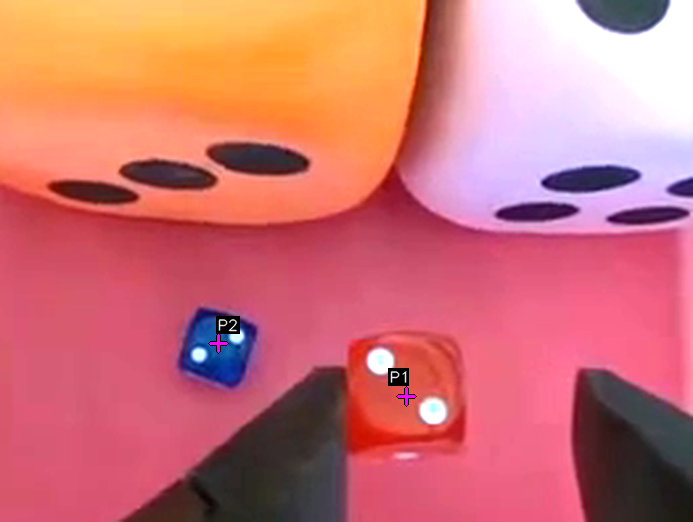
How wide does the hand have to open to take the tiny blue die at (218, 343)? 14mm
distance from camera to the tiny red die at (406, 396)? 103mm
